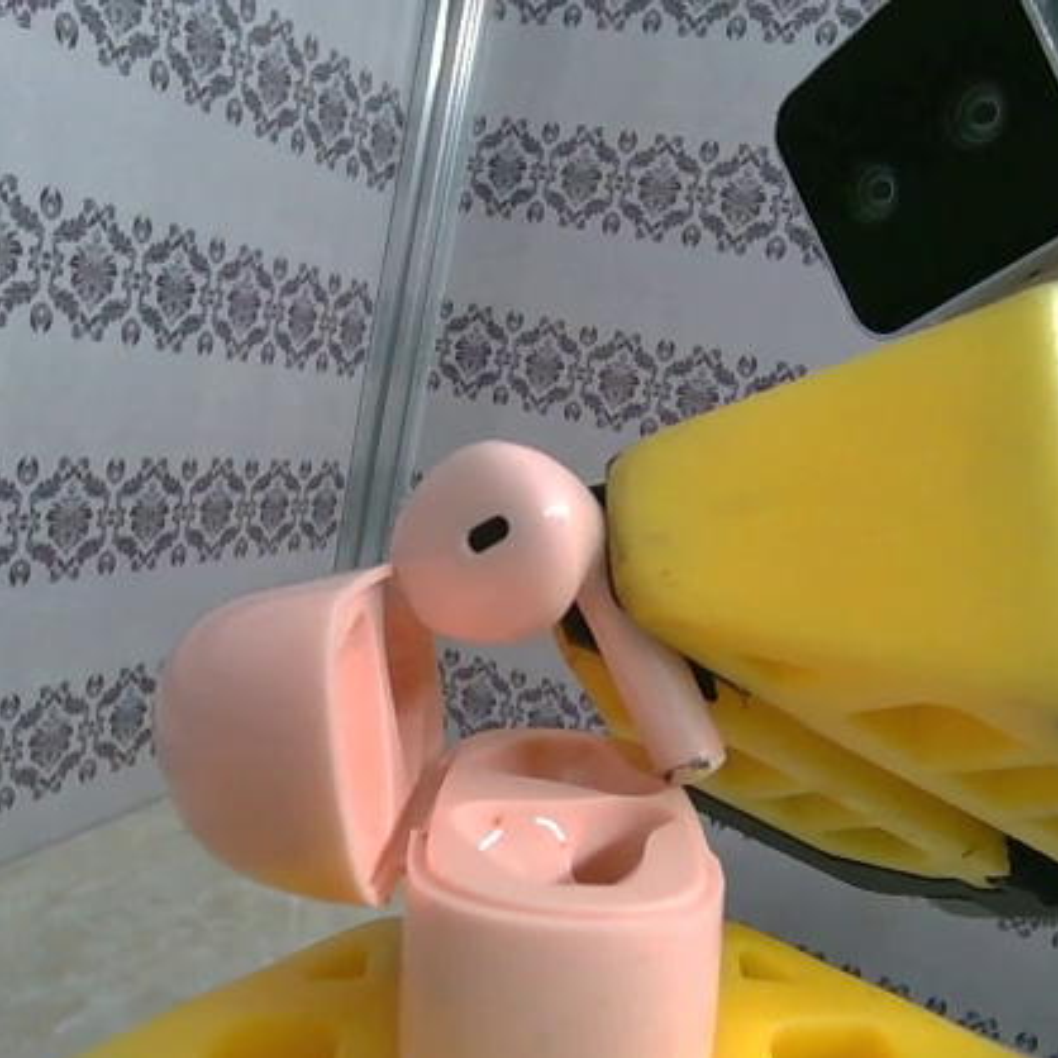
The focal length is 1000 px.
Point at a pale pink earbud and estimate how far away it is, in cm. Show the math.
Location: (497, 532)
Endpoints: (414, 496), (690, 670)
Apparent size = sqrt((690 - 414)^2 + (670 - 496)^2) = 326 px
True size ≈ 2.7 cm
Distance = focal length * true size / apparent size = 1000 * 2.7 / 326 = 8.3 cm
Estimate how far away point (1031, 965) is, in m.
0.660
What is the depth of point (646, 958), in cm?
6.1
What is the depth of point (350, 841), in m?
0.076
